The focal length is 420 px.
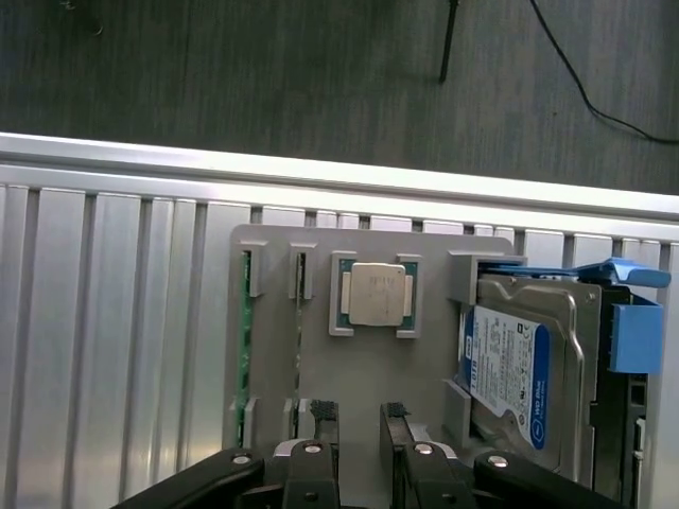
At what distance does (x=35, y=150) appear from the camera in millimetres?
295

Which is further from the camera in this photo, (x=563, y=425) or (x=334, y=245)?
(x=334, y=245)

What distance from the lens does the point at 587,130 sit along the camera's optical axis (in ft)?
3.969

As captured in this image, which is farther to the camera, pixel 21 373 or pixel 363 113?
pixel 363 113

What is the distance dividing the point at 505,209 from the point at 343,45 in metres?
1.013

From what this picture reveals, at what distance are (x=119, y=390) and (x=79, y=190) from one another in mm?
148

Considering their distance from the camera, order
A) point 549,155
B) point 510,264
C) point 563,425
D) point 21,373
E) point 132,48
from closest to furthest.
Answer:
point 563,425, point 510,264, point 21,373, point 132,48, point 549,155

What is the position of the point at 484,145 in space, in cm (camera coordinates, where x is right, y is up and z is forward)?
(41.4, 32.3, 118.3)

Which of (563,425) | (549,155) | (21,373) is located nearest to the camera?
(563,425)

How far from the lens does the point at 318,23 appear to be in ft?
3.782

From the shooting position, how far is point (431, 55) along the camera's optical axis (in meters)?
1.177

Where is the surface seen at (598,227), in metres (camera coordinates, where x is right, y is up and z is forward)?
(0.203, 0.025, 0.323)

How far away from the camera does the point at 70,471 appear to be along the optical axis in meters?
0.298

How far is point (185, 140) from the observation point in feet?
3.663

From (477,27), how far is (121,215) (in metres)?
1.230

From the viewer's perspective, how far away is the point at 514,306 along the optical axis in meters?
0.225

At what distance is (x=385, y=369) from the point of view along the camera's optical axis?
305mm

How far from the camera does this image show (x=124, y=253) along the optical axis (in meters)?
0.300

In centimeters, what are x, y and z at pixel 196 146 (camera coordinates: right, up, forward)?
(-38.1, 30.3, 111.9)

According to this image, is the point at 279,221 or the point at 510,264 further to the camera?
the point at 279,221

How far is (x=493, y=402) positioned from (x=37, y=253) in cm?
32.3

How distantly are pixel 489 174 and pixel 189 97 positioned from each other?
856 millimetres

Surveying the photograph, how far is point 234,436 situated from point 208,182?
0.589 ft
